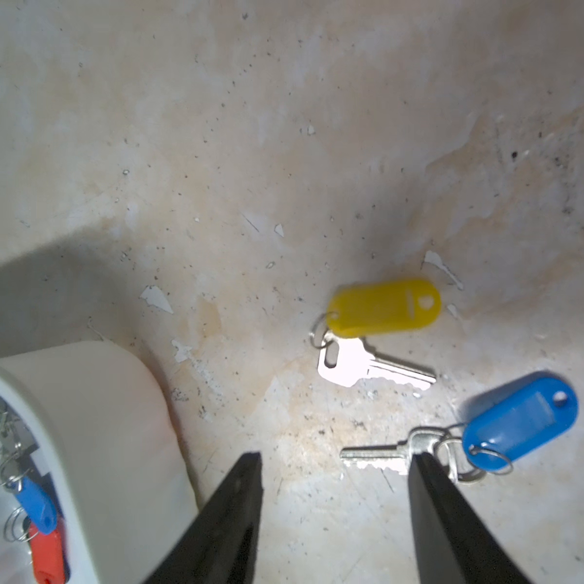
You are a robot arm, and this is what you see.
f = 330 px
Operator: Seen from the camera, does reaching the yellow-tagged key at (391, 307) from its right put the hand between the blue tag at (537, 412) and the yellow-tagged key at (391, 307)?
Robot: yes
Operator: Measuring horizontal pixel position from the image's left edge, is the yellow-tagged key at (391, 307) nearer to that edge than the blue tag at (537, 412)?
Robot: yes
Operator: Reading the image from its top edge downward, does the yellow-tagged key at (391, 307) come before the blue tag at (537, 412)?
Robot: yes
